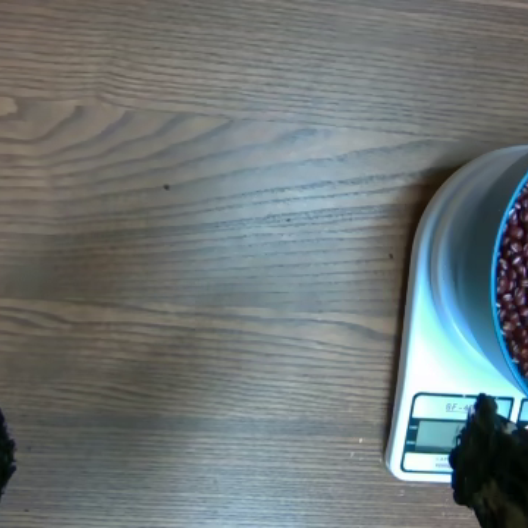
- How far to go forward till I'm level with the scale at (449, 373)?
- 16.9 cm
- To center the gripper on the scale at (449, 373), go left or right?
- right
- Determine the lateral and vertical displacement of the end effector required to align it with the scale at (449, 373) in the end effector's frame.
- 13.1 cm right / 12.1 cm down
